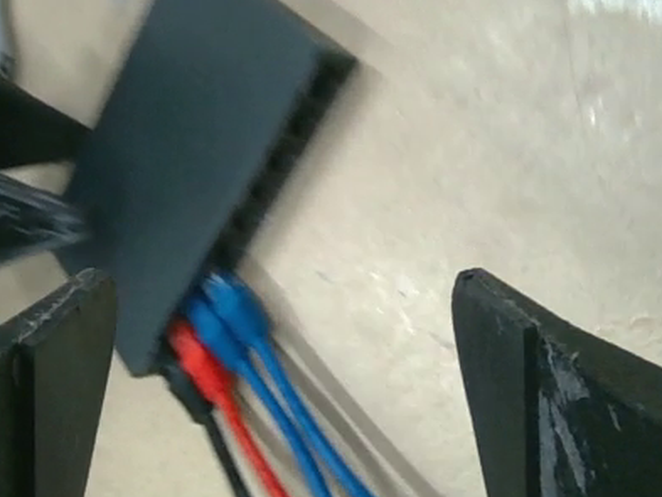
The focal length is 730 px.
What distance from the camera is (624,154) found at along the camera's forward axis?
21.2 cm

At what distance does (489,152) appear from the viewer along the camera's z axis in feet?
0.780

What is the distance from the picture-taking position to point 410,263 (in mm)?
255

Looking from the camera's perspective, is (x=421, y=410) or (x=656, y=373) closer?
(x=656, y=373)

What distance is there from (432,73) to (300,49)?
0.047 meters

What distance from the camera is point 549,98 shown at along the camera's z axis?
0.226 m

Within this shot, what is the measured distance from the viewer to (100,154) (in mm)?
325

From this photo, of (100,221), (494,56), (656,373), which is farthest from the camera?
(100,221)

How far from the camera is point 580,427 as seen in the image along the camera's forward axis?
89mm

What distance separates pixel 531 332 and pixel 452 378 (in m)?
0.140

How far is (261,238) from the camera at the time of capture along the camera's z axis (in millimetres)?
297

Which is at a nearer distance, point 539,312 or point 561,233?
point 539,312

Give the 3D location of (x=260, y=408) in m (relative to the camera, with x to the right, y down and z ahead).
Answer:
(-0.028, 0.063, 0.294)

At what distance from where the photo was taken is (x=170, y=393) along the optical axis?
30.0 centimetres

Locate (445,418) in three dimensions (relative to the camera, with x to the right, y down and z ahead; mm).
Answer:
(37, 55, 245)

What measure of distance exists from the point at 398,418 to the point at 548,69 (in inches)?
4.93

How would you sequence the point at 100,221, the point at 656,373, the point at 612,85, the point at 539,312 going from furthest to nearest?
the point at 100,221 → the point at 612,85 → the point at 539,312 → the point at 656,373

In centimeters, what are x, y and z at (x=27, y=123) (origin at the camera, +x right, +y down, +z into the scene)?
(-14.6, -6.0, 34.2)

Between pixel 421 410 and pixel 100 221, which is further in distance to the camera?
pixel 100 221

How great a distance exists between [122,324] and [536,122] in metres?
0.188

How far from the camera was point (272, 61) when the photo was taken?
0.263 metres

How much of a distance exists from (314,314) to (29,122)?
6.87 inches

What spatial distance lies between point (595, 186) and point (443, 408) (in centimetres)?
8.6
